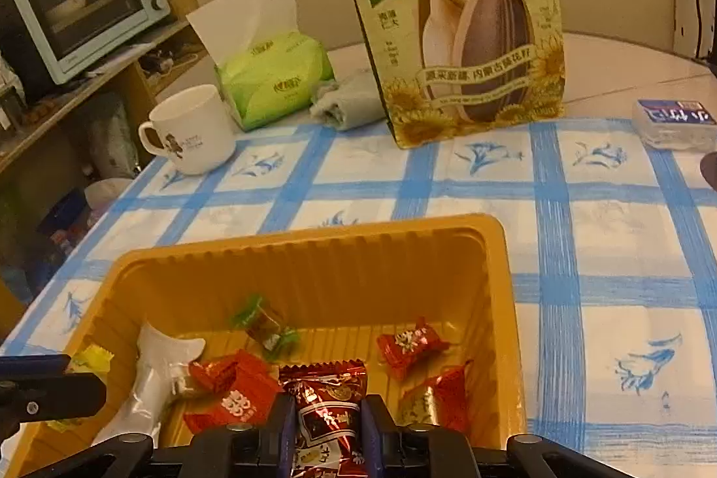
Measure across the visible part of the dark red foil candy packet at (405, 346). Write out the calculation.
Actual span ≈ 3.5 cm
Edge pixels: (385, 362), (432, 328)
Apparent span = √((432 − 385)² + (362 − 328)²) = 58 px
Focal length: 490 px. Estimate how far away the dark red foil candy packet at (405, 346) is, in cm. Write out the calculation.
Distance = focal length × actual span ÷ apparent span = 490 × 3.5 ÷ 58 = 29.6 cm
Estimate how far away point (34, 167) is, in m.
1.178
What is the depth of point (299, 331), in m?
0.338
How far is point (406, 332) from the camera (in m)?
0.289
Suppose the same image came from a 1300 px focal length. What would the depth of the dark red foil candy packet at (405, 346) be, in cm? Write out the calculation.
Distance = focal length × actual span ÷ apparent span = 1300 × 3.5 ÷ 58 = 78.4 cm
